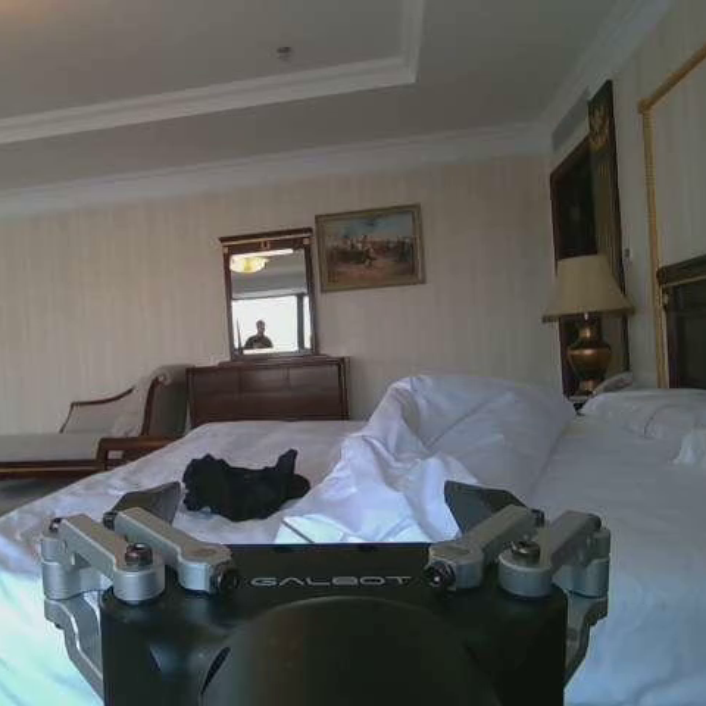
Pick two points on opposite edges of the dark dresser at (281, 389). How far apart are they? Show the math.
Real span ≈ 111.7 cm
Edge pixels: (189, 393), (346, 387)
Span in the image = sqrt((346 - 189)^2 + (393 - 387)^2) = 157 px
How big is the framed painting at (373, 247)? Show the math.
Real span ≈ 77.6 cm
Edge pixels: (317, 252), (421, 243)
Span in the image = sqrt((421 - 317)^2 + (252 - 243)^2) = 104 px
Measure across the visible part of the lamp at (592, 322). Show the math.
Real span ≈ 54.8 cm
Edge pixels: (560, 260), (610, 357)
Span in the image = sqrt((610 - 560)^2 + (357 - 260)^2) = 109 px
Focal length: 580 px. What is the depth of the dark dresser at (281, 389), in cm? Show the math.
Depth = focal length * real span / span in the image = 580 * 111.7 / 157 = 412.6 cm
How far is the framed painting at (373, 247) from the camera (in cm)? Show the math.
Depth = focal length * real span / span in the image = 580 * 77.6 / 104 = 432.8 cm
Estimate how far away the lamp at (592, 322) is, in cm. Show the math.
Depth = focal length * real span / span in the image = 580 * 54.8 / 109 = 291.6 cm
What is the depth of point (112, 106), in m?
3.630
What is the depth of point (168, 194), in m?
4.620
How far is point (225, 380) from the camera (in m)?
4.102
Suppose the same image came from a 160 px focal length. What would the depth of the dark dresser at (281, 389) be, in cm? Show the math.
Depth = focal length * real span / span in the image = 160 * 111.7 / 157 = 113.8 cm
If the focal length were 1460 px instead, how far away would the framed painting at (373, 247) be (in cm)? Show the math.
Depth = focal length * real span / span in the image = 1460 * 77.6 / 104 = 1089.4 cm
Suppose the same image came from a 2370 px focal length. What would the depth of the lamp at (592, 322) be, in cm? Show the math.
Depth = focal length * real span / span in the image = 2370 * 54.8 / 109 = 1191.5 cm
